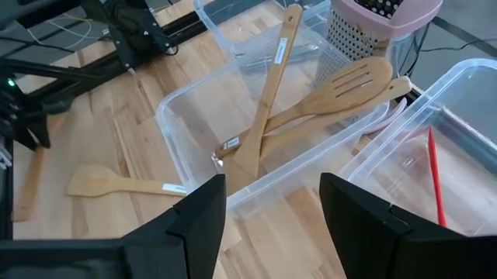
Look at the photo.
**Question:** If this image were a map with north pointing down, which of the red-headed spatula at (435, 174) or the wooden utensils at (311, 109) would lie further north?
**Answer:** the red-headed spatula

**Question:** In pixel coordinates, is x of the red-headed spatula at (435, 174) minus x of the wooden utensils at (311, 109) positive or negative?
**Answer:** positive

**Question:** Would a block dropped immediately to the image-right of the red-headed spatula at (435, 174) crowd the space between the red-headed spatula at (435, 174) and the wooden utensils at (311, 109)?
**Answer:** no

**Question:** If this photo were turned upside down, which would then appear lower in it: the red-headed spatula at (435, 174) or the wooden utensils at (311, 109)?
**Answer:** the wooden utensils

